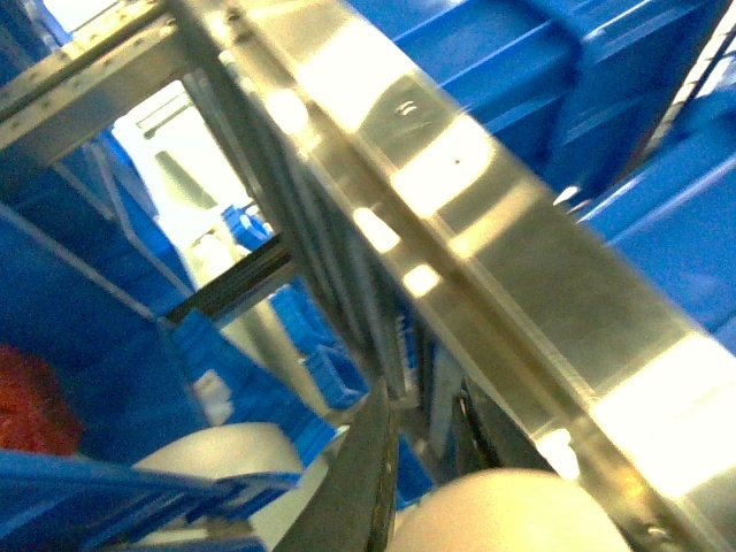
1. Does pixel (52,125) or pixel (441,500) sit farther from the camera? Format: JSON
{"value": "pixel (52,125)"}
2. Please compare pixel (16,426) and pixel (582,327) and say which is nearer to the camera. Format: JSON
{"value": "pixel (582,327)"}
3. What distance is pixel (566,339) from the camera at, in metres? Format: JSON
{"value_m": 0.190}
4. how far away is pixel (128,75) from the camera in this shot
(in metres) Format: JSON
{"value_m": 0.563}
5. Checking: how far is pixel (20,142) from my camera right now, in metres? Format: JSON
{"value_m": 0.546}
